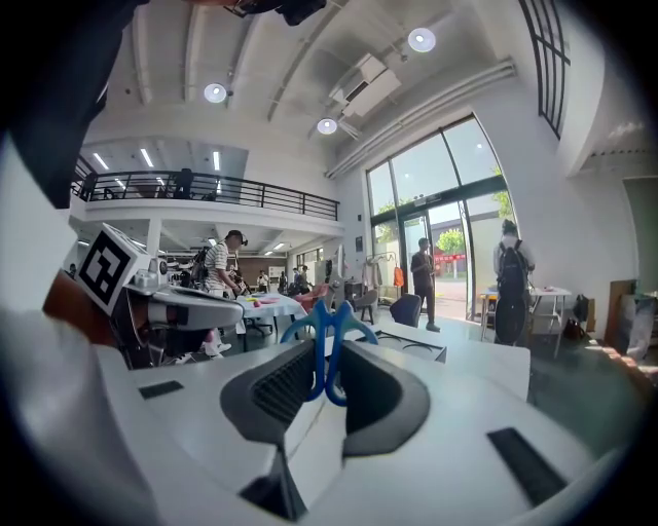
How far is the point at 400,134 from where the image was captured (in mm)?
3346

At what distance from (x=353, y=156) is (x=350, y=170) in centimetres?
60.7

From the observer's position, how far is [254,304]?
1465 millimetres

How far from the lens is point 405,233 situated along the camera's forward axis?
3.771m

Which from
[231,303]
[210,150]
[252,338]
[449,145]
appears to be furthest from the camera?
[210,150]

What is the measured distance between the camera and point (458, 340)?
1.878 metres

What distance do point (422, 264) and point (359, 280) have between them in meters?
2.421

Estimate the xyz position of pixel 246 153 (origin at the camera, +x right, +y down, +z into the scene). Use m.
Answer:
(-2.746, -3.566, 4.030)

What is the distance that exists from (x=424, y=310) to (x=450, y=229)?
192.5cm

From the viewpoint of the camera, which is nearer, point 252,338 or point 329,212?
point 252,338

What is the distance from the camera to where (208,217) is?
297.2 centimetres

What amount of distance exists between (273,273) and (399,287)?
16.155 ft

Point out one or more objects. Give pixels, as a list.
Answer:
- blue handles (327,327)

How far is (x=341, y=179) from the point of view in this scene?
533.0 cm

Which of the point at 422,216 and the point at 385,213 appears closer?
the point at 422,216

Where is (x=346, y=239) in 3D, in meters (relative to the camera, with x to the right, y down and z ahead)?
(0.528, -0.786, 5.086)

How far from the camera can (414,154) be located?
342.1cm

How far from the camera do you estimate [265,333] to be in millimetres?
2512
